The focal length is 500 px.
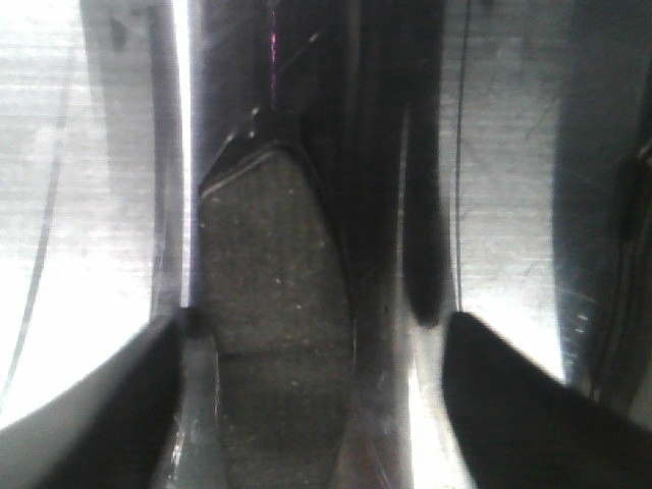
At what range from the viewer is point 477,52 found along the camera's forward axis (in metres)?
0.112

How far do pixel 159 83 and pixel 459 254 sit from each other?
8.3 centimetres

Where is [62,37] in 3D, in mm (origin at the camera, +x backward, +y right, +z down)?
(-106, -52, -39)

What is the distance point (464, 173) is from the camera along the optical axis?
12.1 cm

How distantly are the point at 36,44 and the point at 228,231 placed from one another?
56 millimetres

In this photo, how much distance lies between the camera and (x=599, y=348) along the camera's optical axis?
135 millimetres

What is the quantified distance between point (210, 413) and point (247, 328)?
0.032 m

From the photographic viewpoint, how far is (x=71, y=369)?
0.133 m

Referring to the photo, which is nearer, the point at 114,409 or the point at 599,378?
the point at 114,409

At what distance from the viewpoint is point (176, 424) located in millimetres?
139

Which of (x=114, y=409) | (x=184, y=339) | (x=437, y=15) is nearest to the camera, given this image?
(x=114, y=409)

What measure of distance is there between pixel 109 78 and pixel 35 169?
0.027m

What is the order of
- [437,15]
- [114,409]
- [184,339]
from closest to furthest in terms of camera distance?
1. [114,409]
2. [437,15]
3. [184,339]

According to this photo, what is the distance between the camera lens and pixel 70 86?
0.109 meters

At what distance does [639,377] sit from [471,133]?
0.081m

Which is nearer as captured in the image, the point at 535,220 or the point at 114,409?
the point at 114,409

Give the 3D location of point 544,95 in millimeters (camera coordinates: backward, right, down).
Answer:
(-116, 53, -29)

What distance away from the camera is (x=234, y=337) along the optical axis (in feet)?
0.412

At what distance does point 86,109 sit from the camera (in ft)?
0.365

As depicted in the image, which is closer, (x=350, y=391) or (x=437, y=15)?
(x=437, y=15)

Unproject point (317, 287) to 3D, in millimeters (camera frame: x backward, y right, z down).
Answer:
(-121, 1, 16)

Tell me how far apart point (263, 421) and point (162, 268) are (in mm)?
48

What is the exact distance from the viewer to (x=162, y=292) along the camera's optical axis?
127 millimetres
